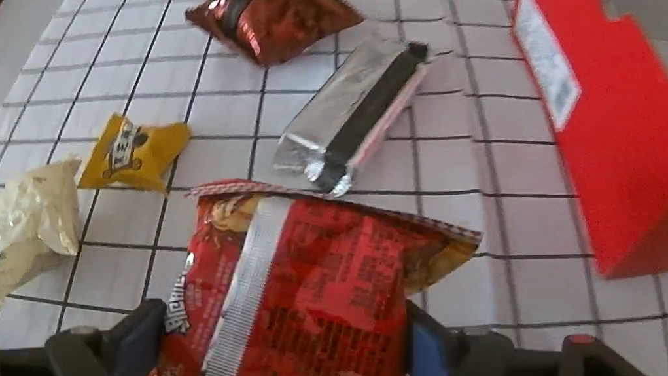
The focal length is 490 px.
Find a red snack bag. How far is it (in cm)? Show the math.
Position in the image: (311, 260)
Endpoints: (174, 290), (404, 360)
Span in pixels = √((404 - 174)² + (360 - 290)²) = 240 px
Actual span ≈ 6.3 cm
Distance from the camera = focal length · actual span / span in pixels = 490 · 6.3 / 240 = 12.9 cm
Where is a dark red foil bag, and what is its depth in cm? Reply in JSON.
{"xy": [279, 17], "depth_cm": 29.6}
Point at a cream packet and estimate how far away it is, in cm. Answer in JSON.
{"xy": [29, 221], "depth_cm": 22.6}
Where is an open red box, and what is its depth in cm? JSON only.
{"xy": [612, 114], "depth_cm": 19.8}
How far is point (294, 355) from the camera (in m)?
0.113
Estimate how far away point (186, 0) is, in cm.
38.5
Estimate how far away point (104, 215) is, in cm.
27.5
